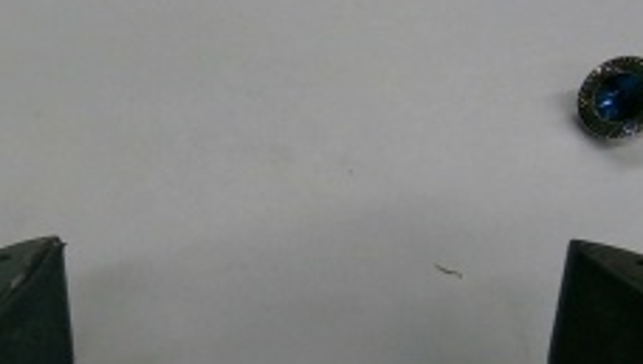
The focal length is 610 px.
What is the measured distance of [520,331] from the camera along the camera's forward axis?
118 millimetres

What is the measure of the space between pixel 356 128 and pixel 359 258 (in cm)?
3.5

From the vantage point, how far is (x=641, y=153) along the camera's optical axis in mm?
150

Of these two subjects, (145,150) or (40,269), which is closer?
(40,269)

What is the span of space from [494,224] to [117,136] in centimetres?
8.5

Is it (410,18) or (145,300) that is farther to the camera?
(410,18)

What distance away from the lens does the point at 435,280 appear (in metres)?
0.122

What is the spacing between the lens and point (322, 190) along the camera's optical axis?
0.133 metres

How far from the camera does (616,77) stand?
148mm

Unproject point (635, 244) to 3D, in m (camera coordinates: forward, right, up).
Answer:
(0.134, 0.065, -0.013)

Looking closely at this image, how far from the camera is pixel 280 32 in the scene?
16.3 cm

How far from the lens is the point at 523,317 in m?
0.120

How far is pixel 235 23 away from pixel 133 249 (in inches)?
2.84

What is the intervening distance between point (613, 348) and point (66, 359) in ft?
0.277

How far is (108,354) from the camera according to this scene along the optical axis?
10.5 centimetres

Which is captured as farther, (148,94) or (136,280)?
(148,94)

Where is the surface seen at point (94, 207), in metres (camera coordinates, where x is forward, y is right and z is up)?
(0.124, -0.048, -0.005)

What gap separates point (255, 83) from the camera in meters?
0.151

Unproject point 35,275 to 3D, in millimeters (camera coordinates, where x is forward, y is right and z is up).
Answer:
(77, -38, -12)

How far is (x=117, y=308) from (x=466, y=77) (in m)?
0.101

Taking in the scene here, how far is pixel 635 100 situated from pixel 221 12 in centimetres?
10.2

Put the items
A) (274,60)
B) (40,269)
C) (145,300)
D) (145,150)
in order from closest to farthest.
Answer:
(40,269) < (145,300) < (145,150) < (274,60)

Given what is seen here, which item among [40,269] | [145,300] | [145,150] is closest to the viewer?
[40,269]
